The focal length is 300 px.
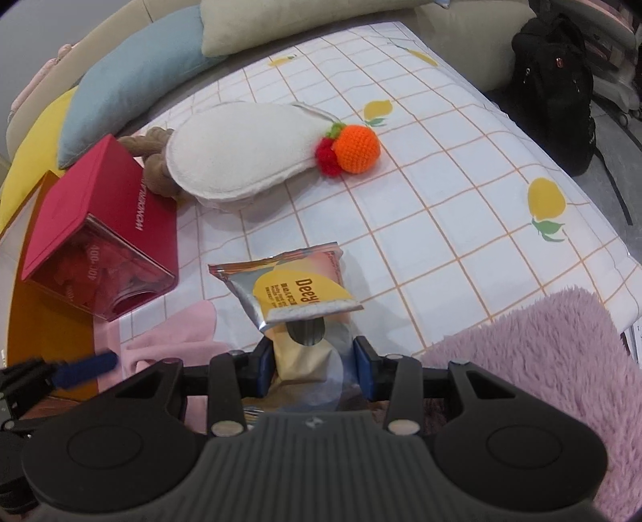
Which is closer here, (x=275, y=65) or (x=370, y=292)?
(x=370, y=292)

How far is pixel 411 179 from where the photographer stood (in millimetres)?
229

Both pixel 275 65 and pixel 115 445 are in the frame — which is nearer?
pixel 115 445

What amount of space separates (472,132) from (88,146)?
65.2 cm

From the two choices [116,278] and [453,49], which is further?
[453,49]

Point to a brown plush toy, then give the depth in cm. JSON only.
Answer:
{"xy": [155, 161], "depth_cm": 23.9}

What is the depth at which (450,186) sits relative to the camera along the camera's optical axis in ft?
0.709

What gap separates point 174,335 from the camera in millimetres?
216

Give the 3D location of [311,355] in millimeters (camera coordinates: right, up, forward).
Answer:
(-3, -33, 113)

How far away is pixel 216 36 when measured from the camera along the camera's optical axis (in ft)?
1.211

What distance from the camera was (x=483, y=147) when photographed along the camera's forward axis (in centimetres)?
22.2

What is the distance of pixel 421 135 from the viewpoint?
0.244m

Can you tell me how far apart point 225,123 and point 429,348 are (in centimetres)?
23.8

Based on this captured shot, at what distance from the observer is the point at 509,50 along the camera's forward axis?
45.6 centimetres

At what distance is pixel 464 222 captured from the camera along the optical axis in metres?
0.202

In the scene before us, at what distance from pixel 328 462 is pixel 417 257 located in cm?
17.5

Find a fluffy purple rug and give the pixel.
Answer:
[542, 382]

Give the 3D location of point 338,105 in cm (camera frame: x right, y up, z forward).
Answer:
(2.3, 18.0, 29.3)

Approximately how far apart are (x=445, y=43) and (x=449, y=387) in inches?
26.51
